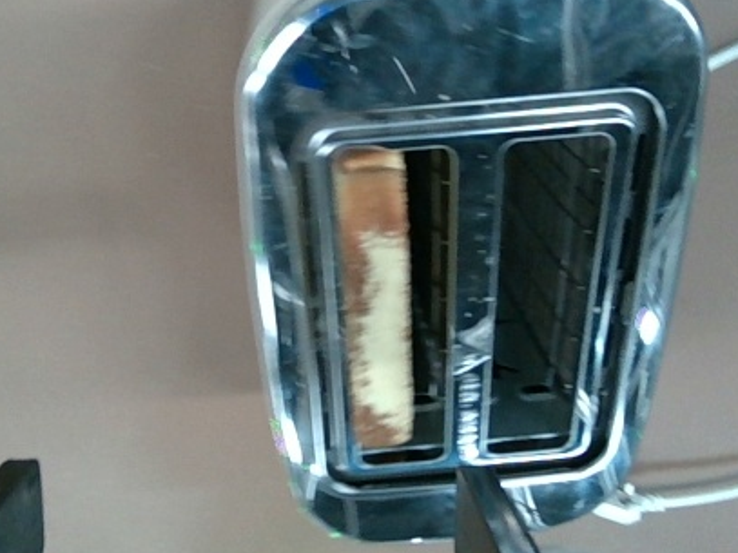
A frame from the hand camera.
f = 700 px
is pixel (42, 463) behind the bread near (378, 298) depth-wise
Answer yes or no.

yes

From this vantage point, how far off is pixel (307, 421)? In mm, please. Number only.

285

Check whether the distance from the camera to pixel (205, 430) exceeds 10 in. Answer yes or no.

yes

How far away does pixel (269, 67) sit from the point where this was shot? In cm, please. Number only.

20.6

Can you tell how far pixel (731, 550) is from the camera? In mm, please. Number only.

651

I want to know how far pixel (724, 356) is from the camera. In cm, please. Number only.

53.3

